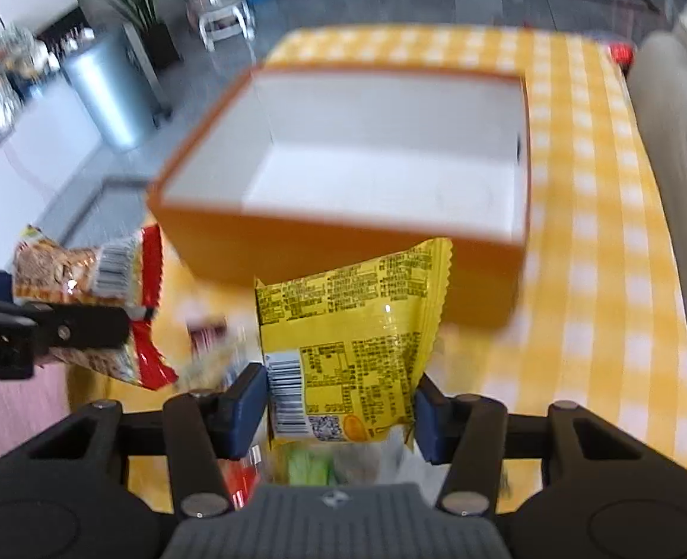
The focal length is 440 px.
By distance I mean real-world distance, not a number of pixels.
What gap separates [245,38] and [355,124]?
169.5cm

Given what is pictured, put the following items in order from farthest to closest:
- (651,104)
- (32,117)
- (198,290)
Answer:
(32,117) > (651,104) > (198,290)

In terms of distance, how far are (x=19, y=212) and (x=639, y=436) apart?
1.64m

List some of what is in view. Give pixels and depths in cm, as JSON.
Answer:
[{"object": "yellow packet", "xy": [348, 340], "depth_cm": 12.7}, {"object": "yellow checked tablecloth", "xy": [615, 321], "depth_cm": 32.2}]

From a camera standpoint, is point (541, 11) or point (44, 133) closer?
point (44, 133)

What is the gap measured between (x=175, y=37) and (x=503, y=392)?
94.41 inches

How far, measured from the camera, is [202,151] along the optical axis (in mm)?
399

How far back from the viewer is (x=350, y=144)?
0.50 meters

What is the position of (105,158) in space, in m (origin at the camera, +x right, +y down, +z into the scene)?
(-0.860, -0.433, 1.403)

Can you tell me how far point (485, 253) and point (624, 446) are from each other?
0.21 metres

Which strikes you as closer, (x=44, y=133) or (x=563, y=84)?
(x=563, y=84)

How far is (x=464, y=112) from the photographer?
0.41 meters

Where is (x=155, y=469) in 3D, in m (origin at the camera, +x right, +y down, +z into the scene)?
(-0.152, 0.154, 0.315)

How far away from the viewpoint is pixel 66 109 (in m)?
1.29

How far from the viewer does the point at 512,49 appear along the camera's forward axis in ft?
1.97

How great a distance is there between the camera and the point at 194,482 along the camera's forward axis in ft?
0.20

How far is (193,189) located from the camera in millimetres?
394

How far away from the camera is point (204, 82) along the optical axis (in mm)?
1591
